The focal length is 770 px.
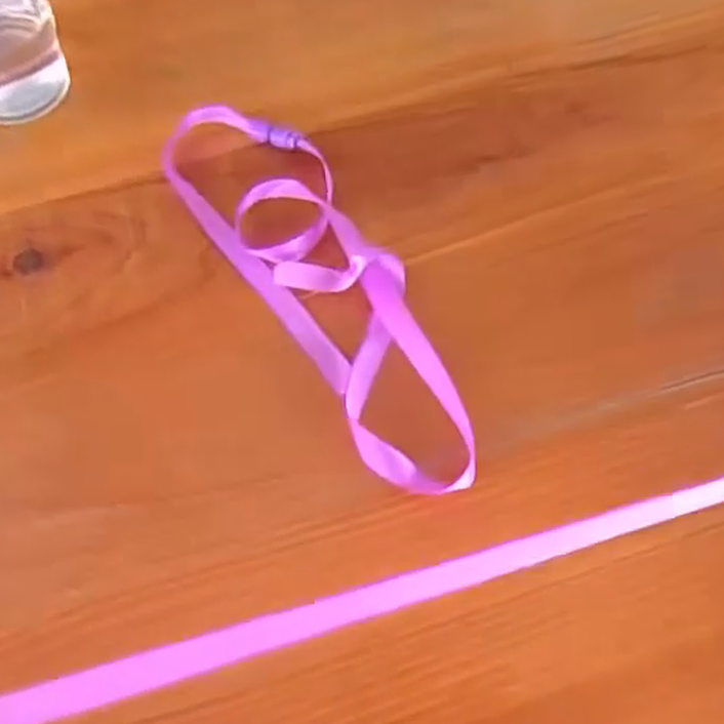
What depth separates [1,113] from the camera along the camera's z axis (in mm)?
332

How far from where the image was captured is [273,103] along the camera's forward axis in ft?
1.12

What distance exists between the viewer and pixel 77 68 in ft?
1.15

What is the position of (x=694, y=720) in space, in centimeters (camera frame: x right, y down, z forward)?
(9.7, 10.5, 22.6)

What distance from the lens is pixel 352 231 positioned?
0.29 meters

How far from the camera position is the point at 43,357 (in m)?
0.28

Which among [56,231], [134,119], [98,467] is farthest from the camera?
[134,119]

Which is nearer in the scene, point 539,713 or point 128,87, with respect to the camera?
point 539,713

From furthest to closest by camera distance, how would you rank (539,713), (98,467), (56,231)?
(56,231) → (98,467) → (539,713)

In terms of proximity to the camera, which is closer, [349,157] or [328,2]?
[349,157]

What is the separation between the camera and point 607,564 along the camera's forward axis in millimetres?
244

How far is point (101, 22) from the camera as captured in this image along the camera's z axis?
0.36m

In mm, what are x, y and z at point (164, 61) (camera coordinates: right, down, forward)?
(-91, -139, 357)

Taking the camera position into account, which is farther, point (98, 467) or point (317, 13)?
point (317, 13)

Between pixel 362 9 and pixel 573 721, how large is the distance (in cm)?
31.5

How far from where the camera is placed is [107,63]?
1.164 ft

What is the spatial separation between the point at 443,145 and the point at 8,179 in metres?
0.18

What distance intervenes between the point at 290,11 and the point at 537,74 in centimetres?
12.2

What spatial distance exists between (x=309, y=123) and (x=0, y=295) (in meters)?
0.14

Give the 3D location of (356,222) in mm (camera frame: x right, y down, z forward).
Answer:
(-2, -53, 295)

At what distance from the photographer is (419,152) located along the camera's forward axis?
0.32 metres

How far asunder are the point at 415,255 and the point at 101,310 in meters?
0.12

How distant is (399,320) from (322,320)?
2.8 centimetres
